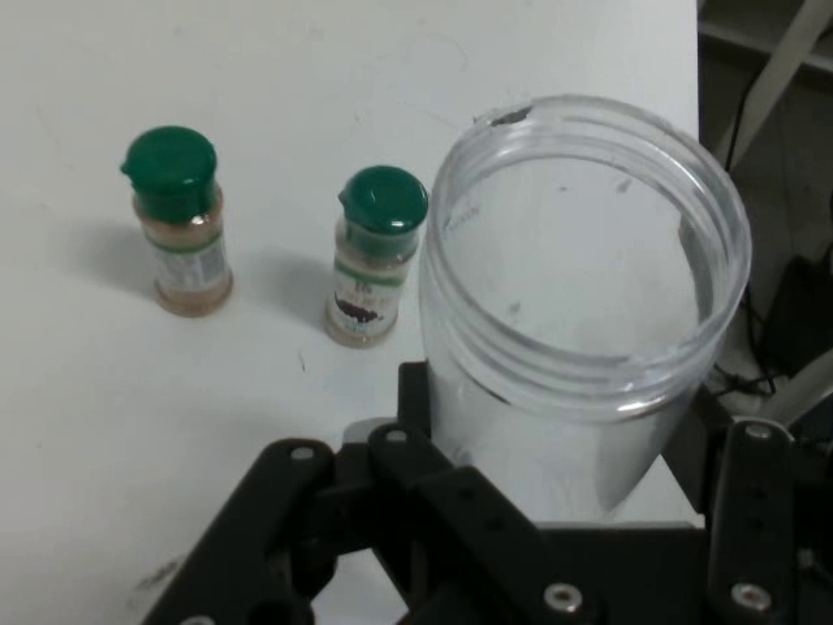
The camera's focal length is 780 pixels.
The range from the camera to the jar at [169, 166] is 32.4cm.
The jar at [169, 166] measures 3.4cm across.
